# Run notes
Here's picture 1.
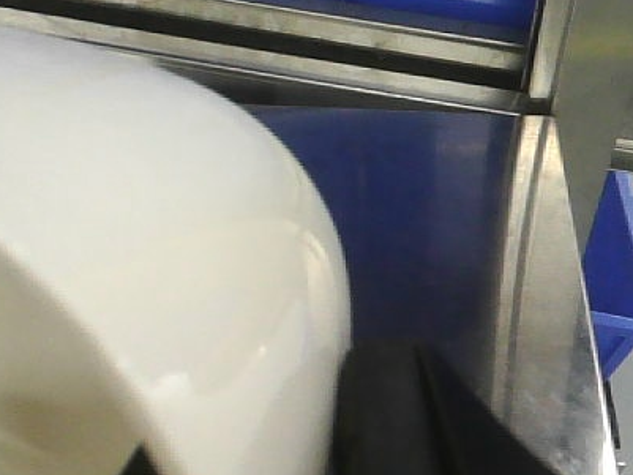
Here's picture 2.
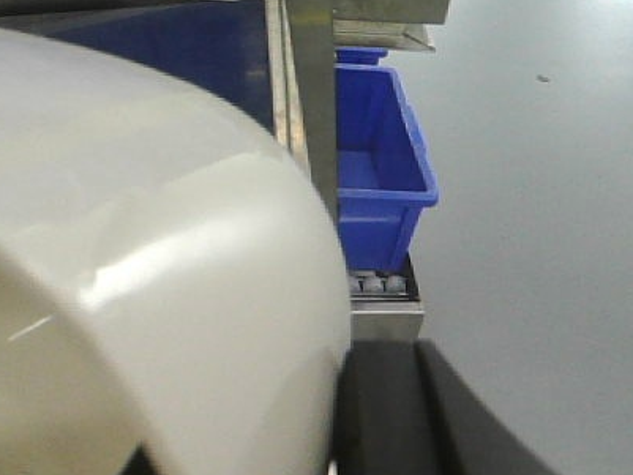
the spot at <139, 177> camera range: 9 centimeters
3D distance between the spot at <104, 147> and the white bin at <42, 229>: 2 centimeters
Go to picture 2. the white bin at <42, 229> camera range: 7 centimeters
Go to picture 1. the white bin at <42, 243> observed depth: 7 centimeters
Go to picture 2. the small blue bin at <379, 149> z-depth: 140 centimeters
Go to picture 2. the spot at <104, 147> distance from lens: 9 centimeters
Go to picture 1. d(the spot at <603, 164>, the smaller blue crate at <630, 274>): 63 centimeters
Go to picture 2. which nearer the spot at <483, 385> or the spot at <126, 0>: The spot at <126, 0>
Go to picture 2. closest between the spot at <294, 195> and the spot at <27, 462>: The spot at <294, 195>
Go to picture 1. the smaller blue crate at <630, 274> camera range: 111 centimeters
